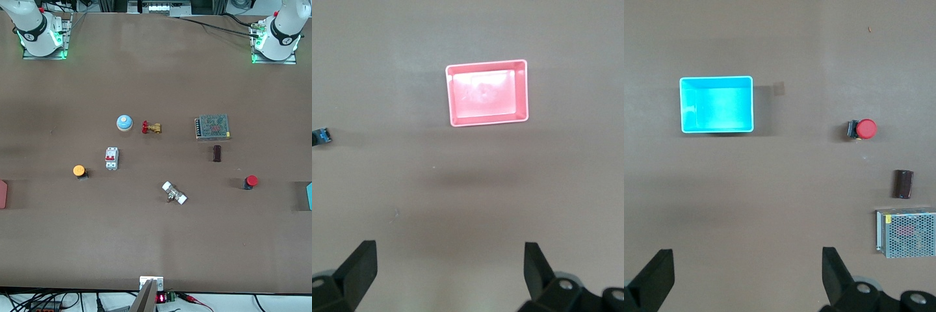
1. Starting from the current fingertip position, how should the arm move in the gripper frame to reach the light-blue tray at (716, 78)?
Left: 3.4 inches, up: 7.5 inches, forward: 13.7 inches
